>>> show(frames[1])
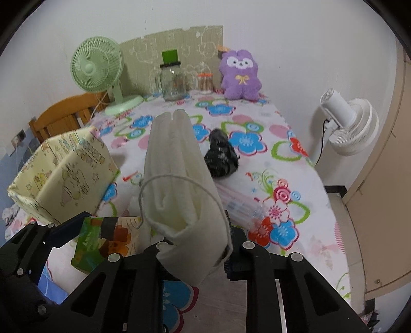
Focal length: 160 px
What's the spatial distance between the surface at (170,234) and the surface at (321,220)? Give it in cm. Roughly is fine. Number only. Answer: 21
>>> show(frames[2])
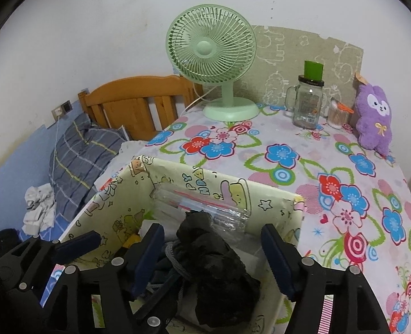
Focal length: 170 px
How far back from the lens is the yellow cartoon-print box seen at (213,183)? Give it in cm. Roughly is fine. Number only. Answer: 17
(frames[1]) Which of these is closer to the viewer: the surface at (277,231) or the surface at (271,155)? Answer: surface at (277,231)
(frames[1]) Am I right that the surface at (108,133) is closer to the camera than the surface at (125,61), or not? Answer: Yes
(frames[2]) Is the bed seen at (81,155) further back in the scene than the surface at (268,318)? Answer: Yes
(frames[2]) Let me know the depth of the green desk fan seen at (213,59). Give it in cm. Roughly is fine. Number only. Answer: 34
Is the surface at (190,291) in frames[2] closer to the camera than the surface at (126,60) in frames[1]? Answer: Yes
